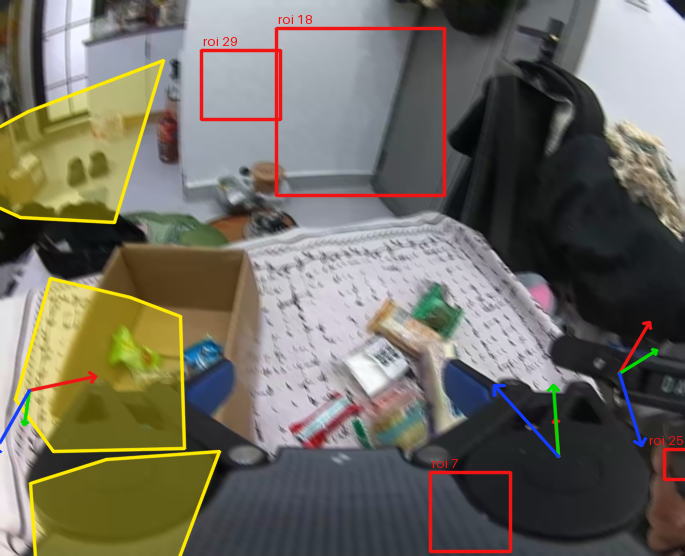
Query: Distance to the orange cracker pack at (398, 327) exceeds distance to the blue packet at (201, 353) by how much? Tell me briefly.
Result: It's 0.071 metres deeper.
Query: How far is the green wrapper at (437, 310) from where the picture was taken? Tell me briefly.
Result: The green wrapper at (437, 310) sits about 0.369 metres away.
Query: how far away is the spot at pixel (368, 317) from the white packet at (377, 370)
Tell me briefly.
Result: That's roughly 0.087 metres.
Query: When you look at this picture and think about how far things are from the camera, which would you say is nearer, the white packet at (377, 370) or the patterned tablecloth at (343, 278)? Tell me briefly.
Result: Closer: the white packet
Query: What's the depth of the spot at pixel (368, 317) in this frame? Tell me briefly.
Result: 0.399 metres.
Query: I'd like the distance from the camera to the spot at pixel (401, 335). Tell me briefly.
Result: Roughly 0.359 metres from the viewpoint.
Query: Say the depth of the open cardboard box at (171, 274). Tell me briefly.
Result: Roughly 0.318 metres.
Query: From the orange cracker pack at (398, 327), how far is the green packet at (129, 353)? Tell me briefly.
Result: 0.302 metres or so.
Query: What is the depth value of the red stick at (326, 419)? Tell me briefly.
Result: 0.288 metres, roughly.
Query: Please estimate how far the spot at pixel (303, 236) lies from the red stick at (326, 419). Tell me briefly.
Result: approx 0.288 metres
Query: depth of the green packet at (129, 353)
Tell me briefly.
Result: 0.273 metres, roughly.
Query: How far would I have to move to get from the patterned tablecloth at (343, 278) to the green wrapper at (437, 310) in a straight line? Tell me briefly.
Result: It comes to 0.134 metres.
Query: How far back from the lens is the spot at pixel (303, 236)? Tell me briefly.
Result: I'd estimate 0.486 metres.
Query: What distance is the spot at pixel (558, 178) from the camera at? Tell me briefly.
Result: Close to 0.390 metres.
